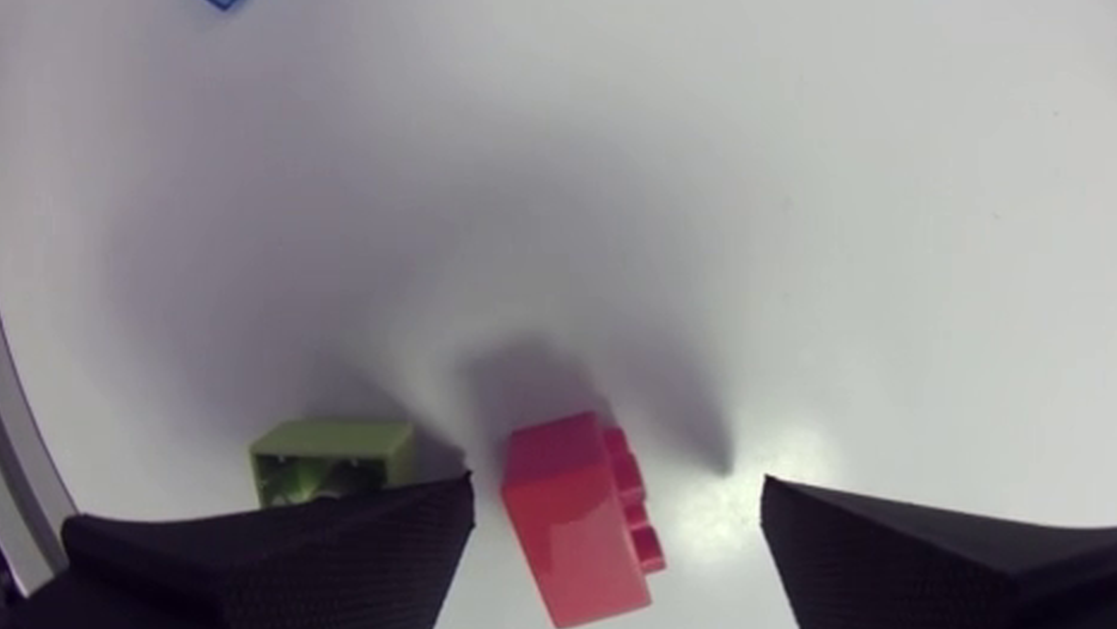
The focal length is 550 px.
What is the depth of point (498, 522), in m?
0.12
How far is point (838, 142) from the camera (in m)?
0.12
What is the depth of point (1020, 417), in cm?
13.8
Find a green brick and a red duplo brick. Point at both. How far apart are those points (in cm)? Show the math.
Green brick: pixel (331, 455), depth ≈ 9.2 cm
Red duplo brick: pixel (582, 517), depth ≈ 8.8 cm
Difference across the image ≈ 5.0 cm
Depth difference = 9.2 − 8.8 = 0.4 cm
Distance = √(difference across the image² + depth difference²) = √(5.0² + 0.4²) = 5.0 cm
